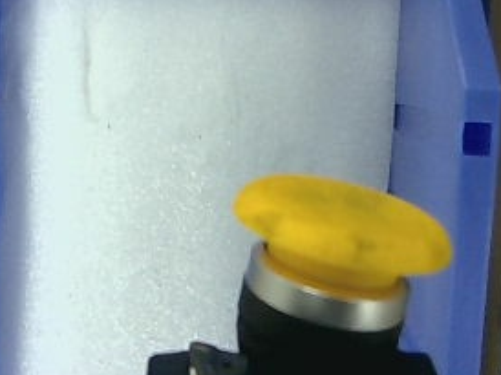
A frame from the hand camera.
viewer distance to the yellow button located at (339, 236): 0.141 meters
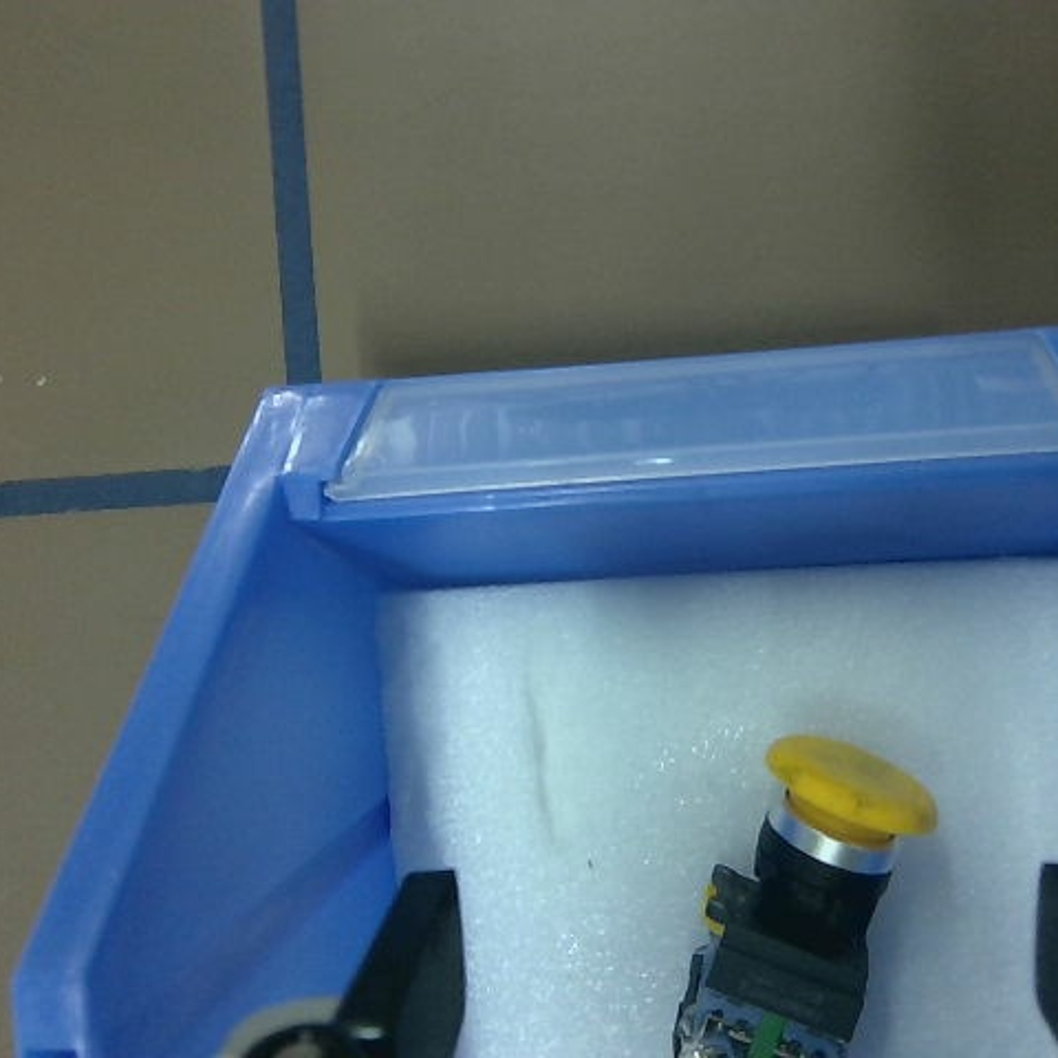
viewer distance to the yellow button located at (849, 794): 0.209 meters
